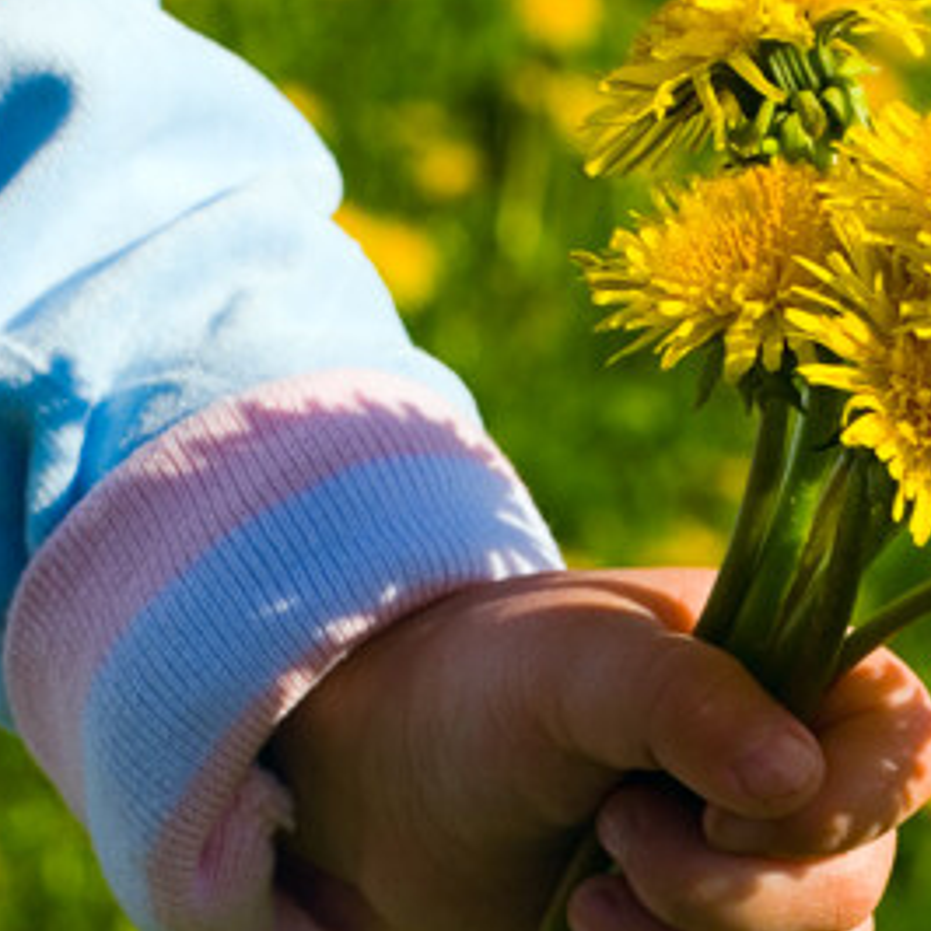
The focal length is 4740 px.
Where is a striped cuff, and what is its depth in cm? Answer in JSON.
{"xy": [243, 638], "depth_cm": 56.4}
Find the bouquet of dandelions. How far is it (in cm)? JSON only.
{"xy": [876, 425], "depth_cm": 45.3}
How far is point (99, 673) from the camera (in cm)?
57.5
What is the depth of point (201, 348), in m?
0.58
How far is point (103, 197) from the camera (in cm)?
57.8
